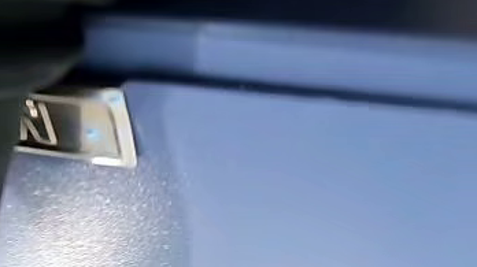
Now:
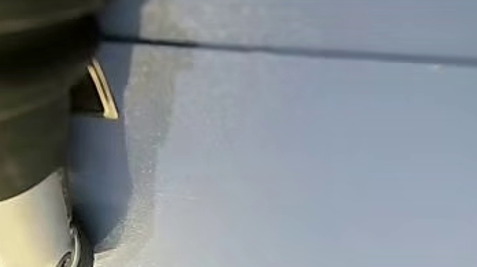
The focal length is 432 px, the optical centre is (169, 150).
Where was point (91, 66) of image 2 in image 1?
moved
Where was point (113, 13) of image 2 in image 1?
moved
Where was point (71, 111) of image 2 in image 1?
moved
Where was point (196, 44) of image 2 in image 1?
moved
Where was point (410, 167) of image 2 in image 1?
out of view
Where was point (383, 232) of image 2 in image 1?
out of view
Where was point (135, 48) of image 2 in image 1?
moved
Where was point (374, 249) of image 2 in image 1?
out of view
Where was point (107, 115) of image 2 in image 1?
moved
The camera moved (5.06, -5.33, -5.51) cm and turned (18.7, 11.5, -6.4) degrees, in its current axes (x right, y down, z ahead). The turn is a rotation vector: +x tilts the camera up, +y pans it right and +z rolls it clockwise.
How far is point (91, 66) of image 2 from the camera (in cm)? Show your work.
Same point in image 1: it moved, so can't triangulate
Estimated depth ≈ 7.2 cm
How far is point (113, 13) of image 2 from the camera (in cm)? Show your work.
Same point in image 1: it moved, so can't triangulate
Estimated depth ≈ 6.7 cm
